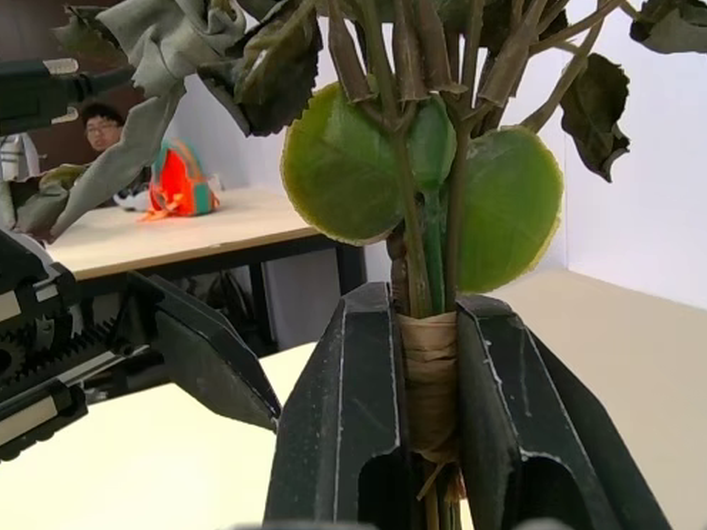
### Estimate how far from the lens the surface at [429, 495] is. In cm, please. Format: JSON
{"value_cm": 8.9}

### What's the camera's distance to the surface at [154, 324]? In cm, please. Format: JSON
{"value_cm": 16.3}

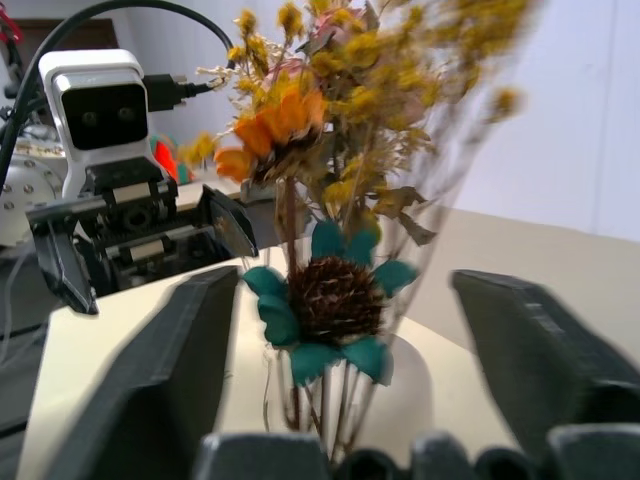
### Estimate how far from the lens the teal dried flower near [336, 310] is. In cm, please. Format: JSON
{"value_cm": 9.7}

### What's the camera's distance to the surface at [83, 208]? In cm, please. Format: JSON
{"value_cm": 20.1}

